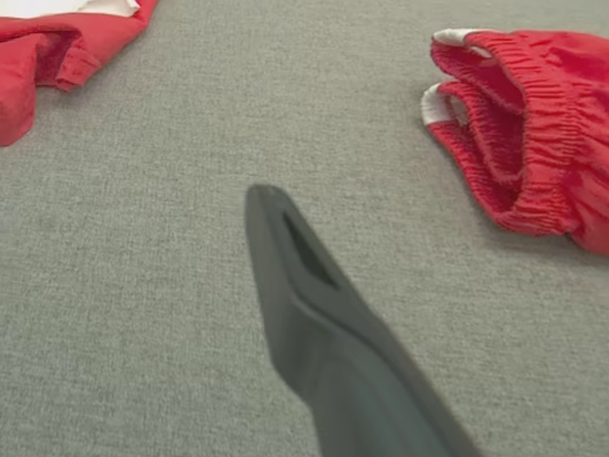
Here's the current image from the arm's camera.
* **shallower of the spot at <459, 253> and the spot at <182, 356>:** The spot at <182, 356>.
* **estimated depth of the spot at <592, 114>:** 27.4 cm.
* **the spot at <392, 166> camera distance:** 31.6 cm.
